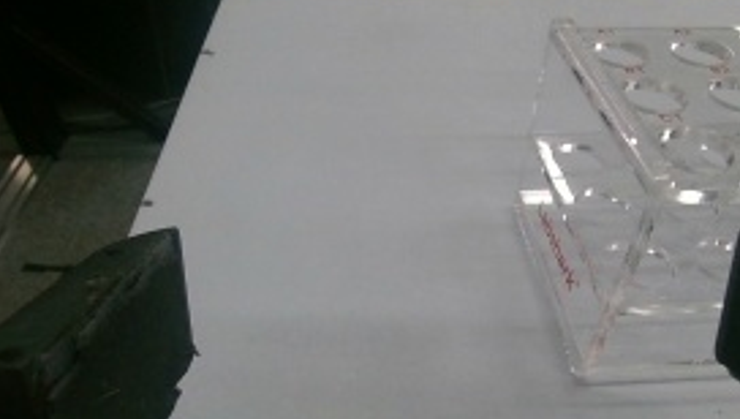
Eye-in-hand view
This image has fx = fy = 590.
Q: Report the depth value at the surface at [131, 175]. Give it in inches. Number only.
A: 53.3
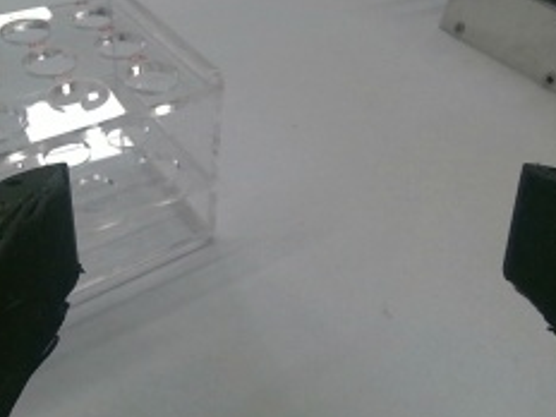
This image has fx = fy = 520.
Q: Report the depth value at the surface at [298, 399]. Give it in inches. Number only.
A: 6.6
